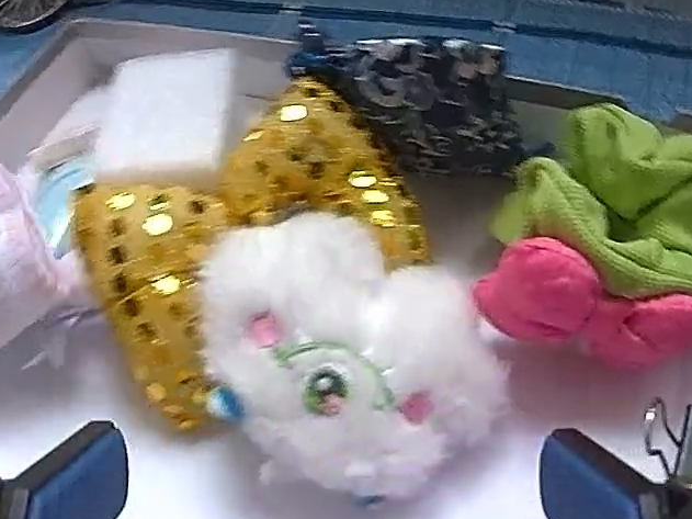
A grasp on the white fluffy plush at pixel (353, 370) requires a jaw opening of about 3.1 in.
